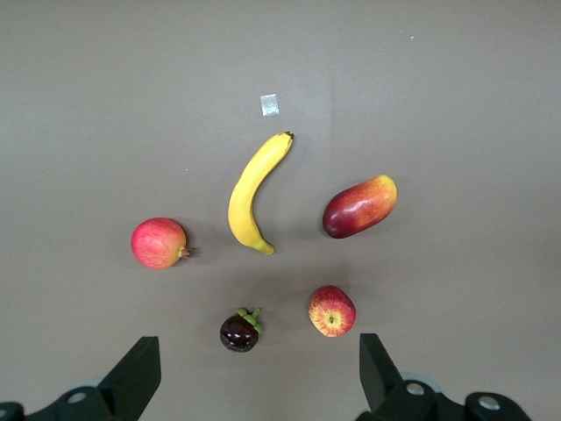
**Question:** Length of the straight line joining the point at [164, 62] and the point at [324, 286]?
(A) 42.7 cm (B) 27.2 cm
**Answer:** (A) 42.7 cm

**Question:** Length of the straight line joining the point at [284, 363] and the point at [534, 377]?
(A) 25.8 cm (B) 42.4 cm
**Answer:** (B) 42.4 cm

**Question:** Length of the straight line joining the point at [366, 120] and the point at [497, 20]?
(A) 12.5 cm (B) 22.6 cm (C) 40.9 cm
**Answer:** (B) 22.6 cm

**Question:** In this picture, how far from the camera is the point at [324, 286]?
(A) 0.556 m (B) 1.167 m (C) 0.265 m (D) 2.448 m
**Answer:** (A) 0.556 m

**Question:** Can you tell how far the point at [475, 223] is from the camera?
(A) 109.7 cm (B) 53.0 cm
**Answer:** (B) 53.0 cm

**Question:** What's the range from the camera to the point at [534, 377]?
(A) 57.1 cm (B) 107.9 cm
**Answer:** (A) 57.1 cm

